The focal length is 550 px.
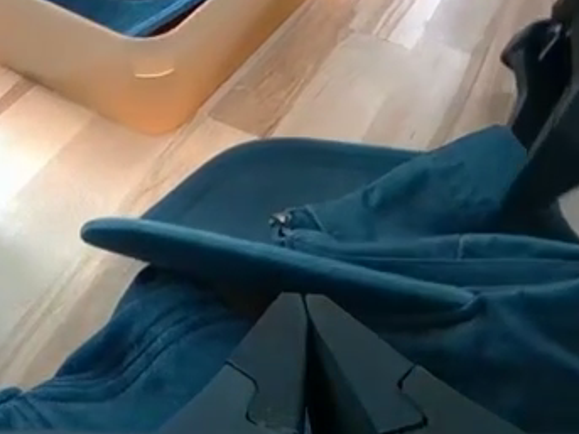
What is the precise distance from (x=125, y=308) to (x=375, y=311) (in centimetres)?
8.8

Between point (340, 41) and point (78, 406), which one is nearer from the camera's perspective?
point (78, 406)

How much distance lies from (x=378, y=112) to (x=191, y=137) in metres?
0.110

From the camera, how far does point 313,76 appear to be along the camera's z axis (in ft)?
1.102

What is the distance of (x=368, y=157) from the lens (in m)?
0.275

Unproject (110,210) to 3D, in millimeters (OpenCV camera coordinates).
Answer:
(-87, -3, 260)

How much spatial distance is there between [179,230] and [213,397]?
0.406 ft

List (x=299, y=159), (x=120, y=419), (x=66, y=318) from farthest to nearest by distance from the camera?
(x=299, y=159) → (x=66, y=318) → (x=120, y=419)

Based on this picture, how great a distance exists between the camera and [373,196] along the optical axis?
24.5cm

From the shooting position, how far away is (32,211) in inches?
10.04

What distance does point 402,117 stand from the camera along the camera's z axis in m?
0.323

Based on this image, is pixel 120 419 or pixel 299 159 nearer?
pixel 120 419

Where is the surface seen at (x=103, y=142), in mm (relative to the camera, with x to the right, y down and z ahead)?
(-99, -39, 286)

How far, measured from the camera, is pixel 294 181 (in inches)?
10.50

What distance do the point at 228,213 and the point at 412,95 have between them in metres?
0.150

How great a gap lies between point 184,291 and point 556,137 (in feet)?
0.507

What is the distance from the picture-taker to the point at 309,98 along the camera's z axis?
0.324m

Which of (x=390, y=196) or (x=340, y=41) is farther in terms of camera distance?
(x=340, y=41)

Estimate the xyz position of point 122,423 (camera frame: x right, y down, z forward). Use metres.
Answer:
(-0.053, 0.065, 0.168)

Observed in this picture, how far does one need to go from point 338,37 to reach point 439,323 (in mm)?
235

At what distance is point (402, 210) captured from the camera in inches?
9.45

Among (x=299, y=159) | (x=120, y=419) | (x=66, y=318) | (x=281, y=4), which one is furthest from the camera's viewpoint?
(x=281, y=4)

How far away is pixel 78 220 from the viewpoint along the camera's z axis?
25.5 cm
